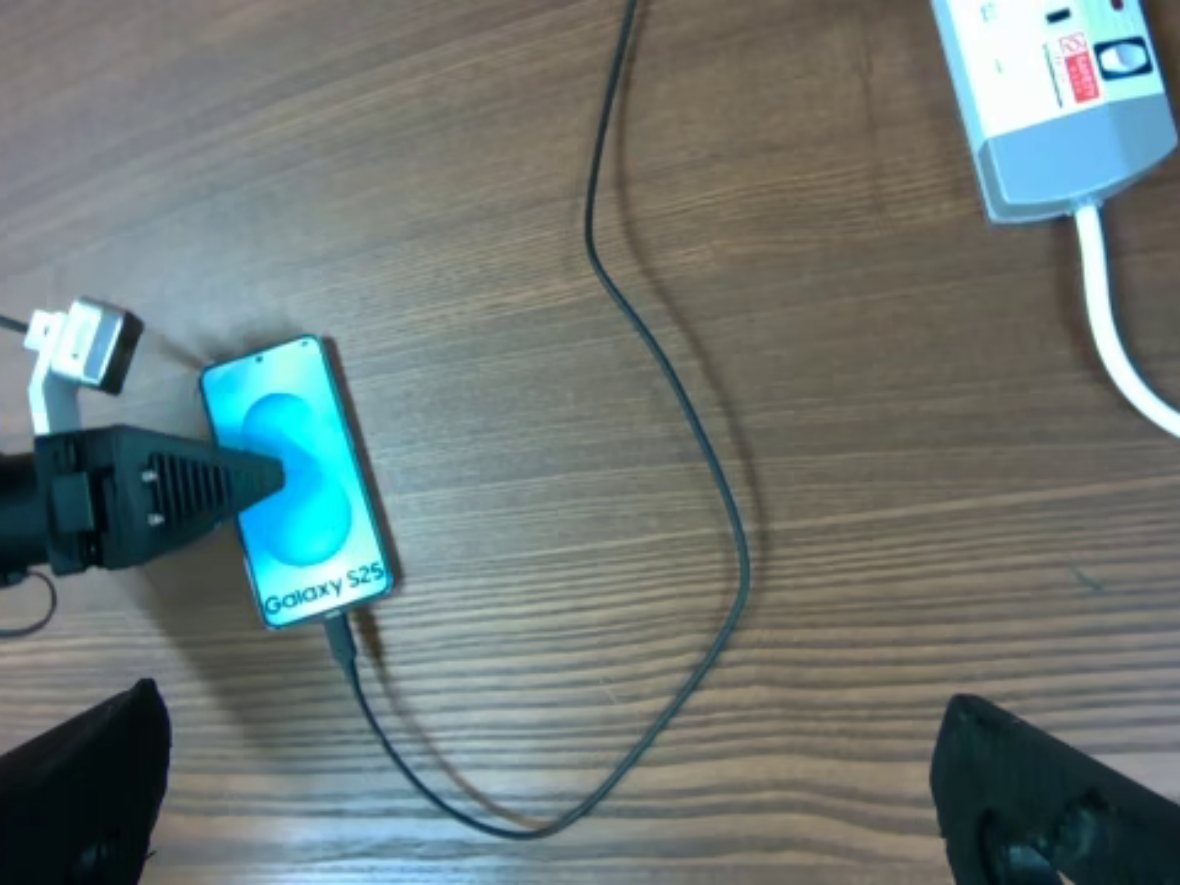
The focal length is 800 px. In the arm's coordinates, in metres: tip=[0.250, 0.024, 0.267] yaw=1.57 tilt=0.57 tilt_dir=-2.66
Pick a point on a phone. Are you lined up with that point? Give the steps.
Phone: pixel (320, 574)
Going straight down, the gripper lands at: (728, 559)
Offset right in the image ~ -0.207 m
Offset up in the image ~ -0.011 m
Image right, in the arm's axes = (cos(yaw), sin(yaw)) = (cos(1.57), sin(1.57)) = (0.001, 1.000)
Image up, in the arm's axes = (-sin(yaw), cos(yaw)) = (-1.000, 0.001)
Move = offset right * image right + offset up * image up = -0.207 * (0.001, 1.000) + (-0.011) * (-1.000, 0.001) = (0.011, -0.207) m
Goal = tip + move = (0.250, 0.024) + (0.011, -0.207) = (0.261, -0.183) m
Length of the move = sqrt(0.011**2 + (-0.207)**2) = 0.207 m
Lined up (within 0.02 m)? 0.207 >= 0.02, so no
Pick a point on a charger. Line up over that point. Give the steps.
Charger: pixel (1053, 60)
Going straight down, the gripper lands at: (728, 559)
Offset right in the image ~ 0.130 m
Offset up in the image ~ 0.198 m
Image right, in the arm's axes = (cos(yaw), sin(yaw)) = (cos(1.57), sin(1.57)) = (0.001, 1.000)
Image up, in the arm's axes = (-sin(yaw), cos(yaw)) = (-1.000, 0.001)
Move = offset right * image right + offset up * image up = 0.130 * (0.001, 1.000) + 0.198 * (-1.000, 0.001) = (-0.198, 0.130) m
Goal = tip + move = (0.250, 0.024) + (-0.198, 0.130) = (0.052, 0.154) m
Length of the move = sqrt((-0.198)**2 + 0.130**2) = 0.237 m
Lined up before moving (within 0.02 m)? 0.237 >= 0.02, so no
